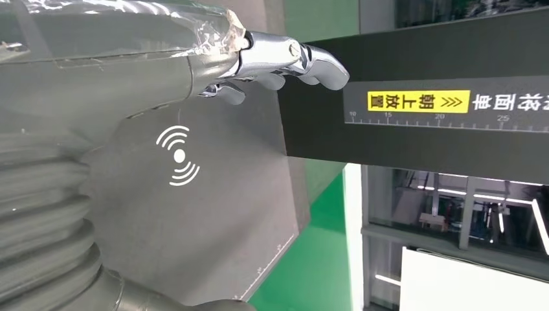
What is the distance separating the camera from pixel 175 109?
0.767ft
